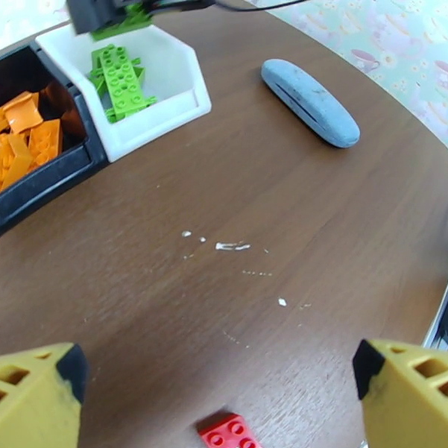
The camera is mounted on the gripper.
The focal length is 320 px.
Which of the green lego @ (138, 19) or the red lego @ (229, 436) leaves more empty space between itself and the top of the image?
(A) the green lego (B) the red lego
(B)

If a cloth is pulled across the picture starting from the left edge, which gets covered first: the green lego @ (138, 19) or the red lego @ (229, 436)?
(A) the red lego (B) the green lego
(B)

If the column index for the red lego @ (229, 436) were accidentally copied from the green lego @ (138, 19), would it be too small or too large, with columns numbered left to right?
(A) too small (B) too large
(A)

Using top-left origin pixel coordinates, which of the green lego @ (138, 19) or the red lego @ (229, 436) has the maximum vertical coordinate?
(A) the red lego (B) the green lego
(A)

